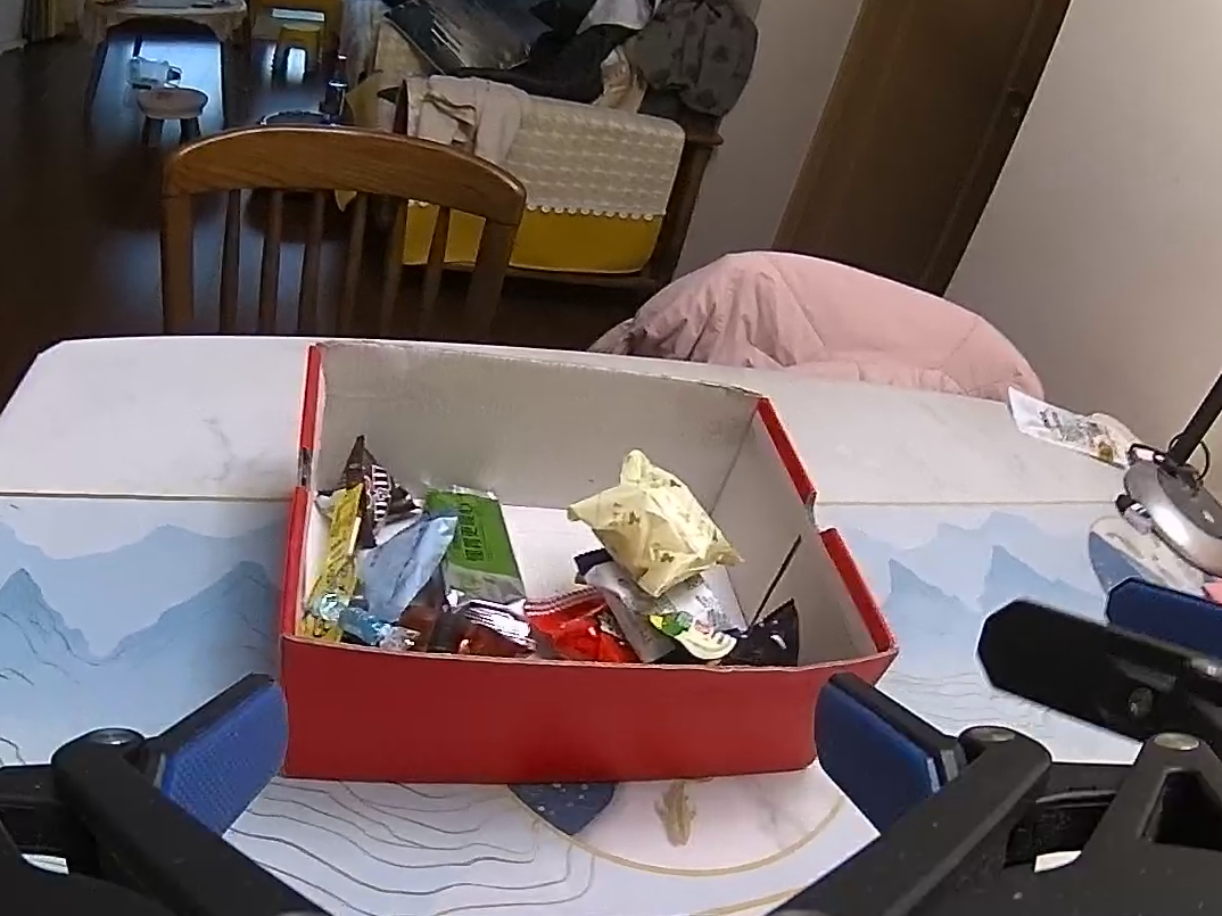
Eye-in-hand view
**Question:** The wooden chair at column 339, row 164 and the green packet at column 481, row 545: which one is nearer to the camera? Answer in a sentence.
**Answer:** Of the wooden chair at column 339, row 164 and the green packet at column 481, row 545, nearest the camera position is the green packet.

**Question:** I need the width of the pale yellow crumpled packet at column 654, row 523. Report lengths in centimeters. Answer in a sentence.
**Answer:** Side to side, the width of the pale yellow crumpled packet at column 654, row 523 is about 7 centimeters.

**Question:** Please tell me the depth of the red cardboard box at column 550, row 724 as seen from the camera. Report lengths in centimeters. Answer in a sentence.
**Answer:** Along the camera's viewing axis, the red cardboard box at column 550, row 724 is 36 centimeters out.

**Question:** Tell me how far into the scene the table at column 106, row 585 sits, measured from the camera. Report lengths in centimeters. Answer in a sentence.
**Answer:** The distance from the camera to the table at column 106, row 585 is 43 centimeters.

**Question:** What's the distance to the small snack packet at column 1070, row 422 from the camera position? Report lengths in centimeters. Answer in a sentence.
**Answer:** The small snack packet at column 1070, row 422 sits 89 centimeters from the camera.

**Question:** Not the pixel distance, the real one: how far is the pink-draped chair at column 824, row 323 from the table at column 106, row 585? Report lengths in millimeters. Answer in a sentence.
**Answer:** In the real scene, the pink-draped chair at column 824, row 323 and the table at column 106, row 585 are separated by 820 millimeters, point to point.

